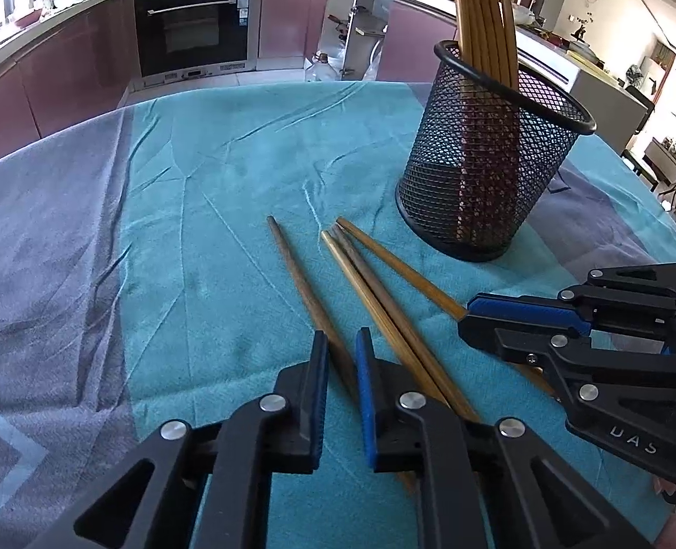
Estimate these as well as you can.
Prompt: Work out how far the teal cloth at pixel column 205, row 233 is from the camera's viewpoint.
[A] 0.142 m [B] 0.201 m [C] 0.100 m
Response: A

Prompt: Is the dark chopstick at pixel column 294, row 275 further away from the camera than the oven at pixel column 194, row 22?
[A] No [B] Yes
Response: A

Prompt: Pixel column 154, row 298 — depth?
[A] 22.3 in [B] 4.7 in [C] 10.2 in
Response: B

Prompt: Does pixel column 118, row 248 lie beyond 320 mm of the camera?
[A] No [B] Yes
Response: A

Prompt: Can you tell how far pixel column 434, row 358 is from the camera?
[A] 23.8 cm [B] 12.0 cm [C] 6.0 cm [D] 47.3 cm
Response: B

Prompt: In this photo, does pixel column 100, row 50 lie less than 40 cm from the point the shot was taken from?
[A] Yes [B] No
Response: B

